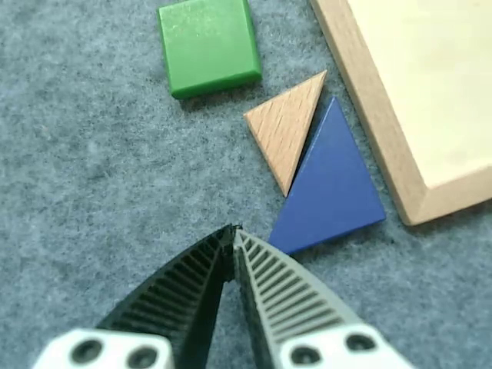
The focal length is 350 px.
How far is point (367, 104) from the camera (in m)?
0.122
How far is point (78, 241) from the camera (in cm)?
13.9
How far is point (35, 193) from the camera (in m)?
0.142
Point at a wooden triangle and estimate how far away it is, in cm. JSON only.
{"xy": [286, 127], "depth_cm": 12.4}
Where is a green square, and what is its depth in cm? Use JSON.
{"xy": [209, 45], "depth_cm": 12.9}
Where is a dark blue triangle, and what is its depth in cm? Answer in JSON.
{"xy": [330, 185], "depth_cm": 12.0}
